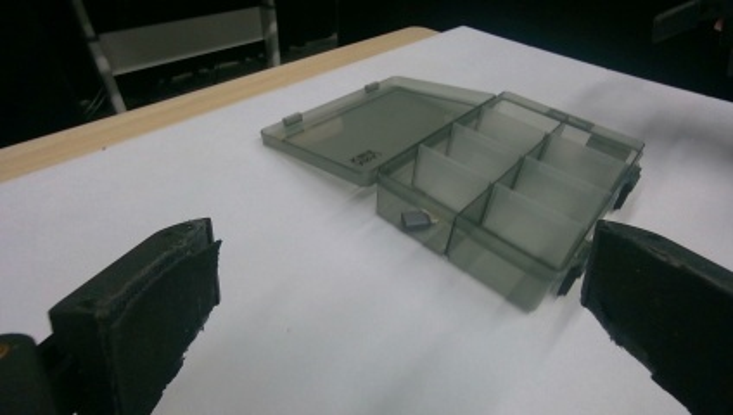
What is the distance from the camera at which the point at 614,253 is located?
0.08 m

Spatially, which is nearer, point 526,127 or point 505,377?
point 505,377

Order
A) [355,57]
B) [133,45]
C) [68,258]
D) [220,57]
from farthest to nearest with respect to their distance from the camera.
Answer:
[220,57] → [133,45] → [355,57] → [68,258]

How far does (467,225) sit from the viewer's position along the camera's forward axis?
0.22 metres

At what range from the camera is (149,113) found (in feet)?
1.30

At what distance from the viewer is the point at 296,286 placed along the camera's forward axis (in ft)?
0.74

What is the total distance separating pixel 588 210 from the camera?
0.26m

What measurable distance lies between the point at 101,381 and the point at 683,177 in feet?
1.46

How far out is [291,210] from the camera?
277 mm

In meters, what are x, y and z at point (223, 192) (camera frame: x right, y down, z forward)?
(-0.108, -0.011, 0.286)

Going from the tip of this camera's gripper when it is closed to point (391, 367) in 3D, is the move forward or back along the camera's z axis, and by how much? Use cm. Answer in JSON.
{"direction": "forward", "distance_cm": 8.0}

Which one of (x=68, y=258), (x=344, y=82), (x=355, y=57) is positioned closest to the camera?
(x=68, y=258)

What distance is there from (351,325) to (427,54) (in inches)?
17.71

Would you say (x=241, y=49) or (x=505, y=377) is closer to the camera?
(x=505, y=377)

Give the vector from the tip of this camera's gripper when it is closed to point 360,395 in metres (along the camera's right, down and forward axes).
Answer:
(-0.013, 0.085, 0.069)

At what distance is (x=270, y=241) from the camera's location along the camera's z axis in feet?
0.83

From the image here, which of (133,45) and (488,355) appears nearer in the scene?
(488,355)

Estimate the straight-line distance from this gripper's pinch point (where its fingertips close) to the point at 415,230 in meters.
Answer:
0.15

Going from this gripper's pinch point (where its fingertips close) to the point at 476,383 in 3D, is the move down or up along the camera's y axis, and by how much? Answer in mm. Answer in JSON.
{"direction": "down", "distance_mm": 83}

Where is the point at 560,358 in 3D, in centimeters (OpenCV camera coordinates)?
(10.6, 8.3, 20.1)

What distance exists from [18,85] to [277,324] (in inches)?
51.62

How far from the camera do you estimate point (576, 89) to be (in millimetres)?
479

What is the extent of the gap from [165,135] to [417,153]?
9.15 inches

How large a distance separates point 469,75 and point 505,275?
13.64 inches

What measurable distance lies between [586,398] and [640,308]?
0.15m

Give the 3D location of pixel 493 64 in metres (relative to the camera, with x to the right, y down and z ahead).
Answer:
(0.181, -0.200, 0.524)

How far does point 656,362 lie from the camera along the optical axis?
2.80 inches
